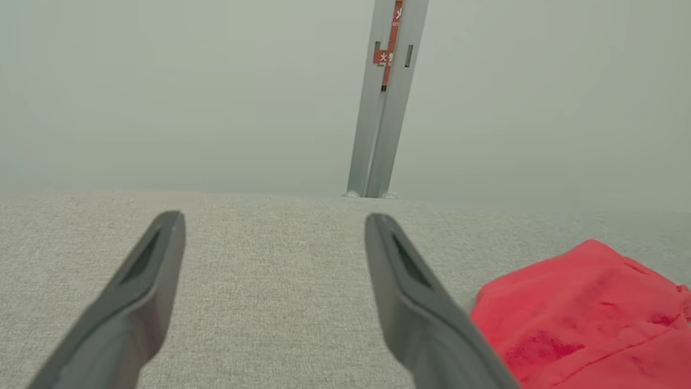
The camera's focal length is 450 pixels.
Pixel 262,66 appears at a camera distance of 708 millimetres.
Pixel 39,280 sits 299 millimetres from the camera.
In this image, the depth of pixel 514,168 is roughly 877 millimetres.
